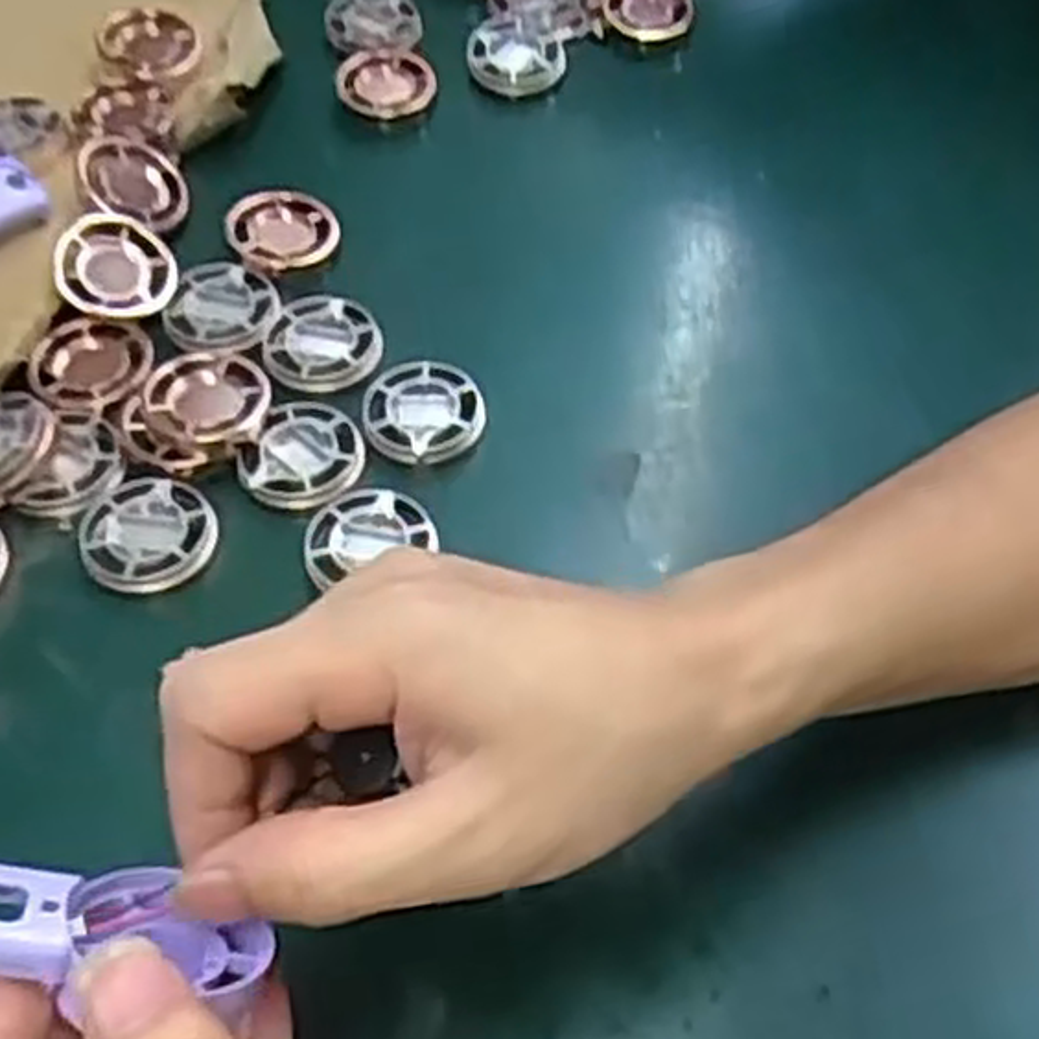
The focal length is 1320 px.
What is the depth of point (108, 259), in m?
0.461
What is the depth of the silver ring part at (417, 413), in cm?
44.2
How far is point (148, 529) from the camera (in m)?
0.406
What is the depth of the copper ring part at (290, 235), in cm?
48.2
